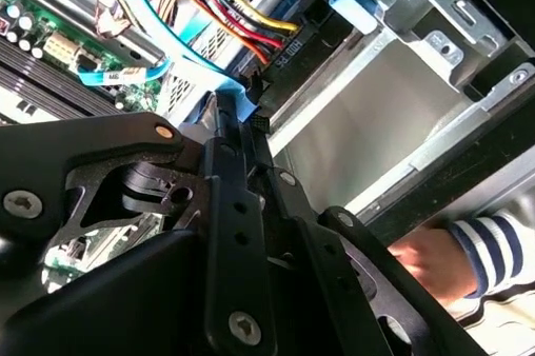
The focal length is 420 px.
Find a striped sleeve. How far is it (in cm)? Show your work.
Pixel: (499, 245)
Endpoints: (488, 217), (508, 286)
Span in the image = √((508 − 488)² + (286 − 217)²) = 72 px
Physical span ≈ 6.7 cm
Depth = focal length × physical span ÷ span in the image = 420 × 6.7 ÷ 72 = 39.1 cm
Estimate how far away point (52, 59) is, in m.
0.297
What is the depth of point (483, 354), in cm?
9.1
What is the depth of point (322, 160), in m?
0.254
